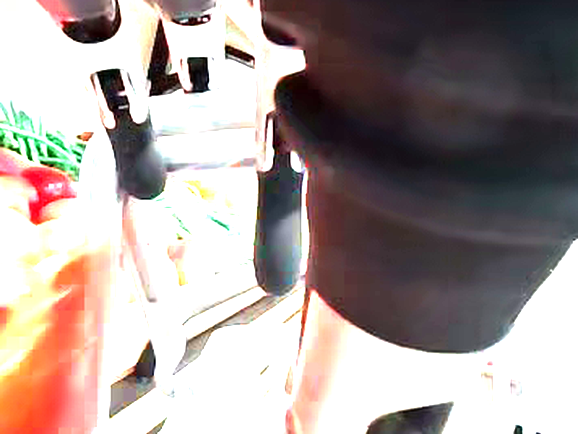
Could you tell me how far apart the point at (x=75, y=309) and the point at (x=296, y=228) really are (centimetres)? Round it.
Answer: 10 centimeters.
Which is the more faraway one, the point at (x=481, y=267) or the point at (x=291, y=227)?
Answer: The point at (x=291, y=227).
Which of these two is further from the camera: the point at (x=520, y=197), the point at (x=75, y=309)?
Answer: The point at (x=75, y=309).
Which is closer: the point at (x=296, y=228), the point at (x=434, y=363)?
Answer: The point at (x=434, y=363).
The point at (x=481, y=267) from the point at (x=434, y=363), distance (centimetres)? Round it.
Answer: 2 centimeters.
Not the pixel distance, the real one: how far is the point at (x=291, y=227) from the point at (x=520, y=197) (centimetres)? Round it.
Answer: 15 centimeters.
